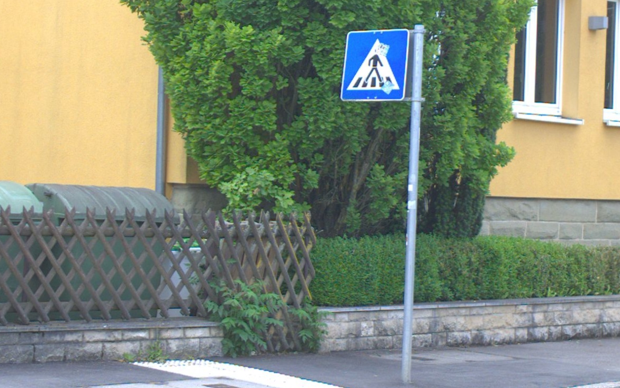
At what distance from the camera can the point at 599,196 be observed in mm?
21954

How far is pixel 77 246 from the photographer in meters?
14.7

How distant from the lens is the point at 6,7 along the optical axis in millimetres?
21202

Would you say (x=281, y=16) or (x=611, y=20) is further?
(x=611, y=20)

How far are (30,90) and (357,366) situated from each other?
6.52 m

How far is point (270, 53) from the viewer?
53.8ft

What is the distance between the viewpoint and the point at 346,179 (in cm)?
1784

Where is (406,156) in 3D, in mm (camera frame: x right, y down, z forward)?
(969, -374, 18191)

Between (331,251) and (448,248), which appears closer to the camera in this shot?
(331,251)

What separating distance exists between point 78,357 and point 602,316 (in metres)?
7.56

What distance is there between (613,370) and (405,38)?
4291mm

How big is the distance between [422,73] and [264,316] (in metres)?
2.53

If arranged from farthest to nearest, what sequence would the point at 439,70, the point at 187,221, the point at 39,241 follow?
the point at 439,70 → the point at 187,221 → the point at 39,241

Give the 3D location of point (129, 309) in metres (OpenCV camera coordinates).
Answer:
(-1.50, 0.96, 15.11)

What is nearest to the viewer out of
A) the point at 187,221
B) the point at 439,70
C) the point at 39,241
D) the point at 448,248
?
the point at 39,241

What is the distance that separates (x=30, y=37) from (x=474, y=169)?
5.88 m

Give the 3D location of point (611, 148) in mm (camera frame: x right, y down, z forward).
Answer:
(3645, -540, 22075)

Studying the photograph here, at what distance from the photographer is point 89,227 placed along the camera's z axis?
1477 centimetres

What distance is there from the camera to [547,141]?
70.0 feet

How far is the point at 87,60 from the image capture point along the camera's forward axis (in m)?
19.8

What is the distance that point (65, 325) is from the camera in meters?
14.8

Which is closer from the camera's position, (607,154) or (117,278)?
(117,278)

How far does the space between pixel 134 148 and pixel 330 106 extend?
3253 mm
